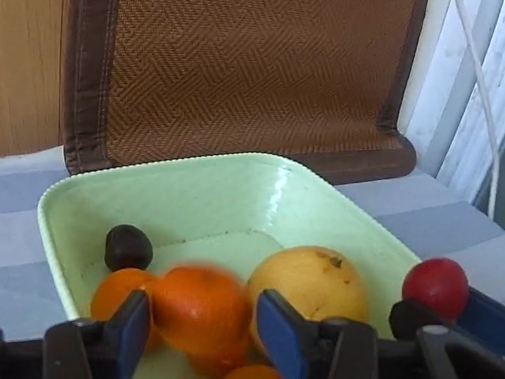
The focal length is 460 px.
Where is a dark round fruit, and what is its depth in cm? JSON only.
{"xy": [126, 244], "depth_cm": 24.5}
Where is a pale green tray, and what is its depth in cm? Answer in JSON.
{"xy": [227, 212], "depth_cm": 29.9}
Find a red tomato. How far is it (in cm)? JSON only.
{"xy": [437, 283], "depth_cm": 16.7}
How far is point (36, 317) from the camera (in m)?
0.222
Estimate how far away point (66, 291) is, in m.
0.172
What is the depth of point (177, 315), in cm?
14.7
